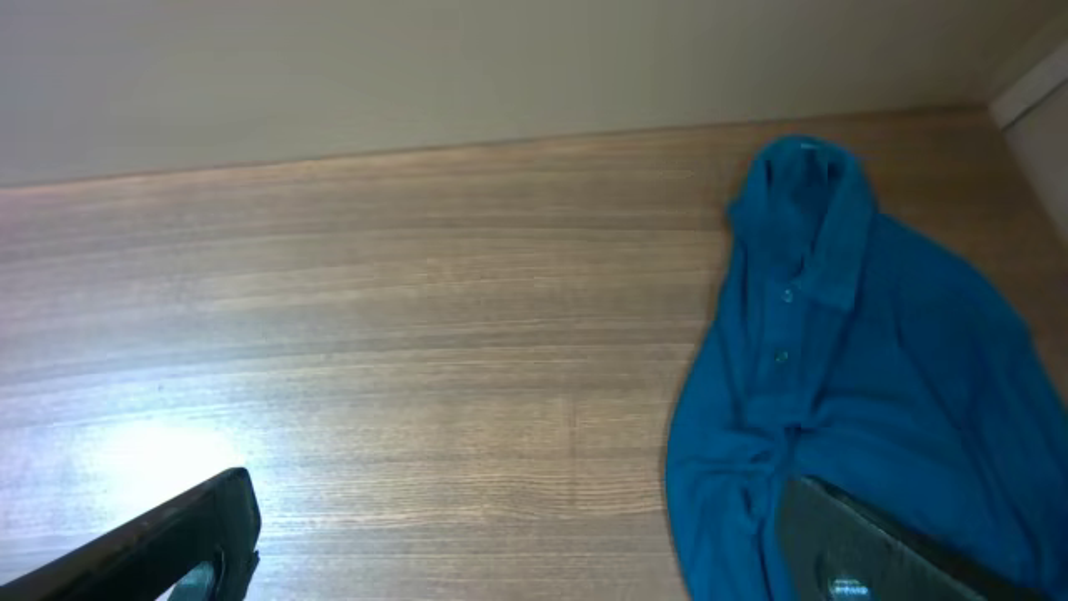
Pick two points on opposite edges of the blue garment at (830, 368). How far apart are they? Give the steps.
Actual span ≈ 29.2 cm
Edges: (693, 368), (1040, 368)
Span in the image = 1040 - 693 = 347 px
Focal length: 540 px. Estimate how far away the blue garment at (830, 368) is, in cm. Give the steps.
Distance = focal length * actual span / span in the image = 540 * 29.2 / 347 = 45.4 cm
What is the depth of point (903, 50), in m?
0.511
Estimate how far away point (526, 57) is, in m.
0.489
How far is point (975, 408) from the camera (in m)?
0.441
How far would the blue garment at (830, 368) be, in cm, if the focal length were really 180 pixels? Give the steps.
Distance = focal length * actual span / span in the image = 180 * 29.2 / 347 = 15.1 cm
